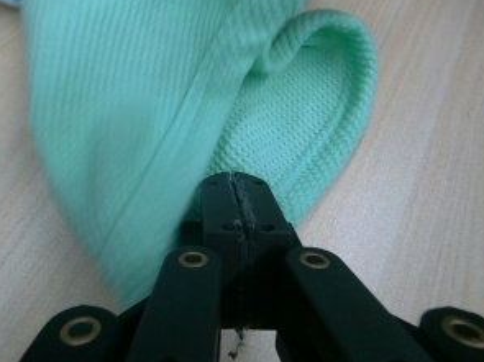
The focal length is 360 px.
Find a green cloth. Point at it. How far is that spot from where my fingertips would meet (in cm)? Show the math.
Where the fingertips would meet: pixel (230, 203), depth ~ 11.4 cm
Green cloth: pixel (191, 85), depth ~ 10.0 cm
Ahead = object depth - fingertip depth = 10.0 - 11.4 = -1.4 cm
Right of the fingertips ~ -1.2 cm
Down from the fingertips ~ -3.4 cm
Distance = sqrt(ahead**2 + right**2 + down**2) = sqrt((-1.4)**2 + (-1.2)**2 + (-3.4)**2) = 3.9 cm
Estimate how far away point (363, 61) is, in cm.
12.2
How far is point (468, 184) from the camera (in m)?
0.13
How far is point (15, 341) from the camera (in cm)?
9.6
